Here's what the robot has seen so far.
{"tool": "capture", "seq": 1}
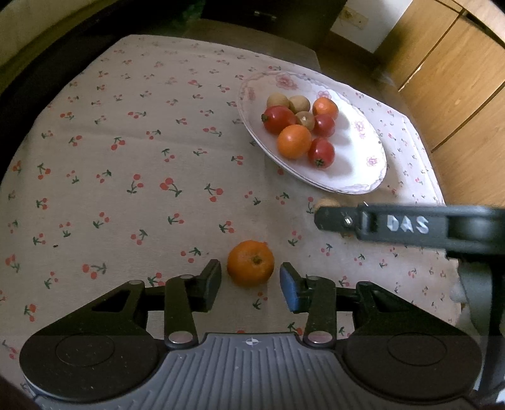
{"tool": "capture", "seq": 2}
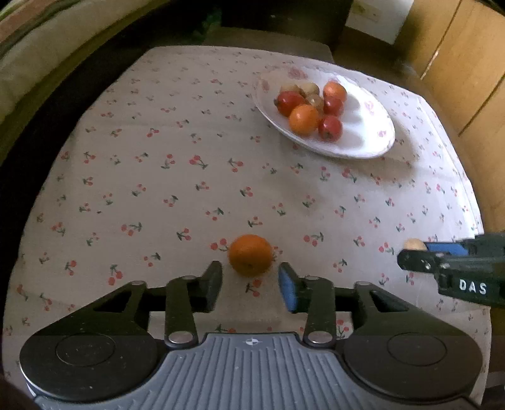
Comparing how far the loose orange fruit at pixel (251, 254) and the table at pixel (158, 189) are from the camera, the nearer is the loose orange fruit.
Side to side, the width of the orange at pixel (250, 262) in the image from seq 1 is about 0.033 m.
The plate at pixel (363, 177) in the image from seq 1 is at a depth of 0.237 m.
